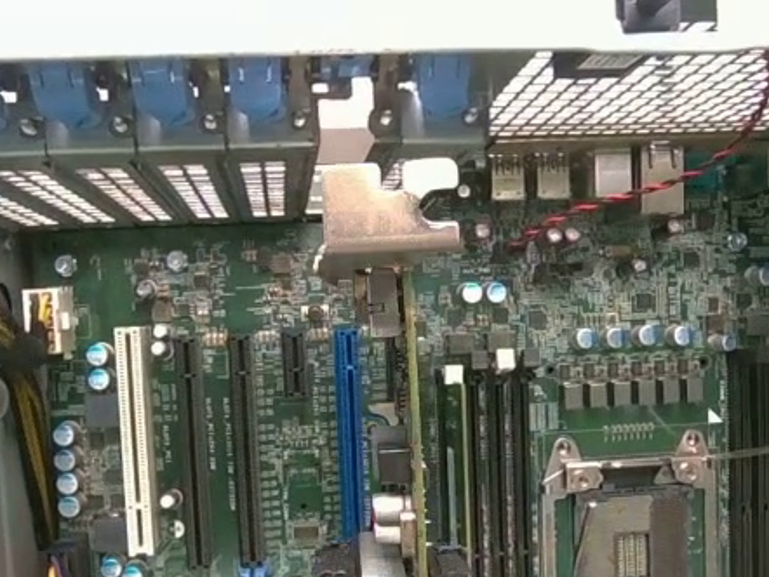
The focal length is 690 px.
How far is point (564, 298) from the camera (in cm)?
27.7
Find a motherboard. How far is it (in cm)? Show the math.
Position in the image: (507, 404)
Opposite edges: (52, 422), (733, 412)
Size in pixels = √((733 - 52)² + (422 - 412)²) = 681 px
True size ≈ 27.6 cm
Depth = focal length · true size / size in pixels = 690 · 27.6 / 681 = 28.0 cm
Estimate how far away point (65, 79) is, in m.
0.140
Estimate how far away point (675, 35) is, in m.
0.125
